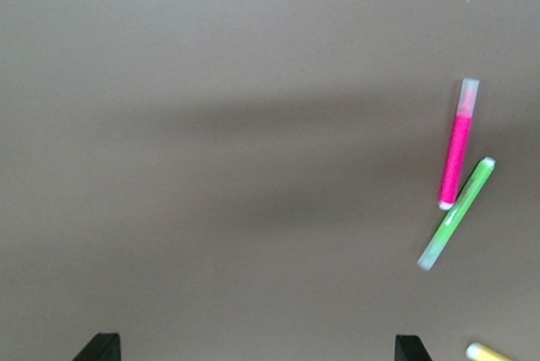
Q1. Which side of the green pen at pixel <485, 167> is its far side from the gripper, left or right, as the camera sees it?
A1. right

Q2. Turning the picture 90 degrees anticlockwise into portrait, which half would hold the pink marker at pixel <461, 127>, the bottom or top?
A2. top

